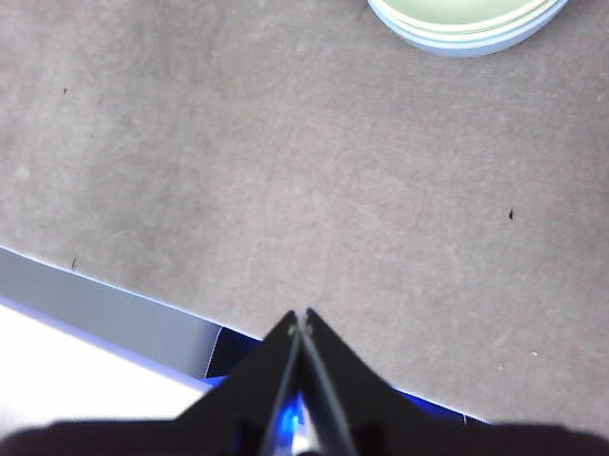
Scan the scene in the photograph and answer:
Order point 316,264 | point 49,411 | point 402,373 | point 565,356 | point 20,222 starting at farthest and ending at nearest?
point 20,222 > point 49,411 > point 316,264 > point 402,373 > point 565,356

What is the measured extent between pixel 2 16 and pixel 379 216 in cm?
43.4

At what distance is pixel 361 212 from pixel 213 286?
0.422 feet

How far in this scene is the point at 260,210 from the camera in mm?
380

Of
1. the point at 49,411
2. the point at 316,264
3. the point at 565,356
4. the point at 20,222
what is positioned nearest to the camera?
the point at 565,356

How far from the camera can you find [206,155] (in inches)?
15.78

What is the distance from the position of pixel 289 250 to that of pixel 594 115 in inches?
8.55

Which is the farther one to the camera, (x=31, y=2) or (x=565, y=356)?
(x=31, y=2)

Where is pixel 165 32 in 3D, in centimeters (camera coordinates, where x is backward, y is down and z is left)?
(-42.7, -16.8, 11.9)

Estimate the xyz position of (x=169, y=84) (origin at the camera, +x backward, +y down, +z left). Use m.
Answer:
(-0.420, -0.121, 0.113)

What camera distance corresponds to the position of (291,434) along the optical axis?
112 millimetres

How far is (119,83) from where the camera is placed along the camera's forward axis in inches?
17.22

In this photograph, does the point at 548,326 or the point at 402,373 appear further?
the point at 402,373

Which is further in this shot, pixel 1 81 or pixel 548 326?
pixel 1 81

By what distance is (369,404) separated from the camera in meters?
0.08

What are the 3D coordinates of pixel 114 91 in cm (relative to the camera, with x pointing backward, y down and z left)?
(-43.8, -12.1, 16.7)

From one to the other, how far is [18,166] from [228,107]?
0.721ft

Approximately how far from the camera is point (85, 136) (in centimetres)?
44.3

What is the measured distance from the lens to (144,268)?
1.338ft

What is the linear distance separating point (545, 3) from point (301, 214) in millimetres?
199

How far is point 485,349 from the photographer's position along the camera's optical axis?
0.32 meters

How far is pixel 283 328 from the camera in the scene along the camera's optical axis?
116 mm

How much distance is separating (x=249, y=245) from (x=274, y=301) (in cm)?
4.7
